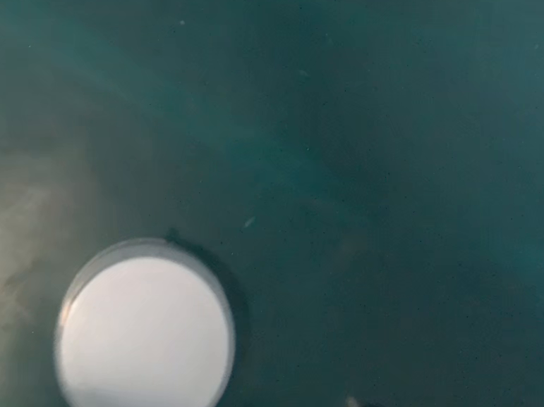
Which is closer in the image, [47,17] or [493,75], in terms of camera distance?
[47,17]

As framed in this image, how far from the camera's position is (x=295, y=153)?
0.124 metres

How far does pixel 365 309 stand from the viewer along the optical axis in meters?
0.129

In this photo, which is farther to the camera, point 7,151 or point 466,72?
point 466,72

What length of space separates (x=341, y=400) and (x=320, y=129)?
2.53 inches

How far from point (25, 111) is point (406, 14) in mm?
103

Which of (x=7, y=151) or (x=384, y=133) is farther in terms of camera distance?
(x=384, y=133)

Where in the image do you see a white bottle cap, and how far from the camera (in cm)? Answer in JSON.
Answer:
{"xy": [144, 340], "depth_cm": 10.5}

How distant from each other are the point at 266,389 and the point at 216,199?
0.046 meters

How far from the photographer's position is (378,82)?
0.426 feet

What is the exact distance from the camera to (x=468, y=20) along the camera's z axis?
0.455ft

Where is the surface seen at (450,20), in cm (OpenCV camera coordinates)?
(4.7, -4.7, 13.7)

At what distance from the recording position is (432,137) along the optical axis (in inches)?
5.26

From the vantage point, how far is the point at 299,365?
0.410 ft

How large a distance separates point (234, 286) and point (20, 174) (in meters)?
0.058

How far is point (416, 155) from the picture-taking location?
132 mm

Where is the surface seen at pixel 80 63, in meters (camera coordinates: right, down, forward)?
(-0.047, -0.032, 0.108)

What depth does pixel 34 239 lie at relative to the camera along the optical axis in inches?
4.17
